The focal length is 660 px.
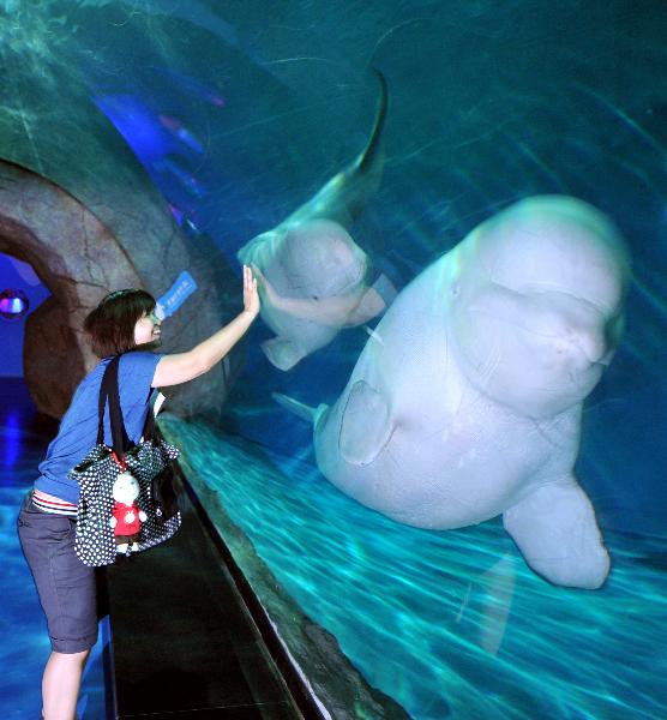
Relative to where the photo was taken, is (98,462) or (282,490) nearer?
(98,462)

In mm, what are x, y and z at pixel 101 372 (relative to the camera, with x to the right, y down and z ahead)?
(-810, 44, 2309)

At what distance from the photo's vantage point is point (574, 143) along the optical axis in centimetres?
158

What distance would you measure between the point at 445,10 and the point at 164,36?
487 centimetres

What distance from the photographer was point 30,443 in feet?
24.7

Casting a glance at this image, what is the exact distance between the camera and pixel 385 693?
2.28 m

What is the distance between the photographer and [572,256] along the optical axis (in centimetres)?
172

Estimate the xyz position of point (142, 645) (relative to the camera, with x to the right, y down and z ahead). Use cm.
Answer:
(-87, 129, 301)

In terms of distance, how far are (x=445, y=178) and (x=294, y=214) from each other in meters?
1.83

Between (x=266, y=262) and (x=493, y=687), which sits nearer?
(x=493, y=687)

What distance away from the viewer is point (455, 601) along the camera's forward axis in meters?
2.17

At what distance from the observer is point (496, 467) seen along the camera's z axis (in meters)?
2.37

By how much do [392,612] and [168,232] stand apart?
6.54 metres

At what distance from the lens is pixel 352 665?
2.52 metres

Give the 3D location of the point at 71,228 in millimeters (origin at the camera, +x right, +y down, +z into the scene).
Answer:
(-3026, -1517, 7641)

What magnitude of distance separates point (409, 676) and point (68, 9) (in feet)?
26.3

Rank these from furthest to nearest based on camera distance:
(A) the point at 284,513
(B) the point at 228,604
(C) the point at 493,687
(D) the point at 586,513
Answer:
1. (A) the point at 284,513
2. (B) the point at 228,604
3. (C) the point at 493,687
4. (D) the point at 586,513

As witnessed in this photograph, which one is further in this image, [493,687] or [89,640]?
[89,640]

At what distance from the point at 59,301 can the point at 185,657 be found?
6486mm

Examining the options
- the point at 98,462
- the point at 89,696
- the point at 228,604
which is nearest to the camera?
the point at 98,462

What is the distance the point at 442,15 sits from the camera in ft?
7.43

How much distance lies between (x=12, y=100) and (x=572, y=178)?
25.1ft

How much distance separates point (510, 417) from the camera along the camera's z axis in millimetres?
2176
